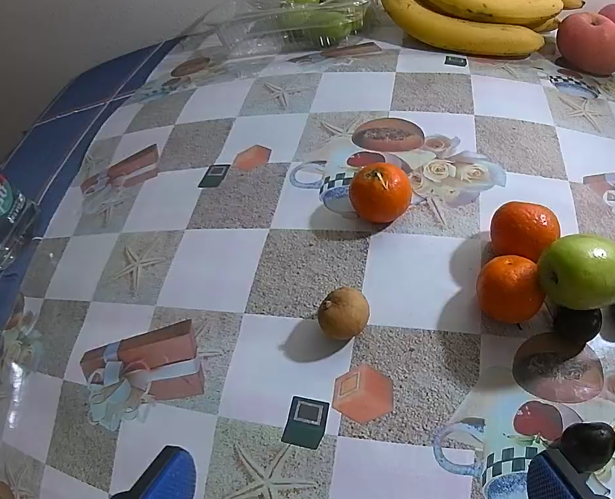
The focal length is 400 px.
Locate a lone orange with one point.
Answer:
[379, 191]

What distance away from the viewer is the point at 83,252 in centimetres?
30.3

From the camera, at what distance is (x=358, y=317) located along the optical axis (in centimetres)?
19.3

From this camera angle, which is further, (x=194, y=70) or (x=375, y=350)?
(x=194, y=70)

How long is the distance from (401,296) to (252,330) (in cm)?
8.6

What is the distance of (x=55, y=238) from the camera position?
12.91 inches

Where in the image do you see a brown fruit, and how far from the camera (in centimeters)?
[344, 313], 19.2 centimeters

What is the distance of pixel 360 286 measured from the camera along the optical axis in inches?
8.76

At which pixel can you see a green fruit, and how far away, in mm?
[587,271], 142 mm

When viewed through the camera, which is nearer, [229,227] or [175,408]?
[175,408]

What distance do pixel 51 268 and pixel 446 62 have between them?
40.1cm

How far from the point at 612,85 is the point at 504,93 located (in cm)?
13.6

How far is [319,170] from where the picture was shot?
28.3cm

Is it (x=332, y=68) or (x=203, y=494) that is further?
(x=332, y=68)

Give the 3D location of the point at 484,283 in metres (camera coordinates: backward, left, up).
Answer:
(-0.182, -0.086, -0.015)

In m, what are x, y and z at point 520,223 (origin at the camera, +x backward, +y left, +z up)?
(-0.187, -0.109, 0.018)

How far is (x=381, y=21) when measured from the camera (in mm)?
423

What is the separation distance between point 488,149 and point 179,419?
271 millimetres

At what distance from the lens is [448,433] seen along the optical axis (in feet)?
0.539

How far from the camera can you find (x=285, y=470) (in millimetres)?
172
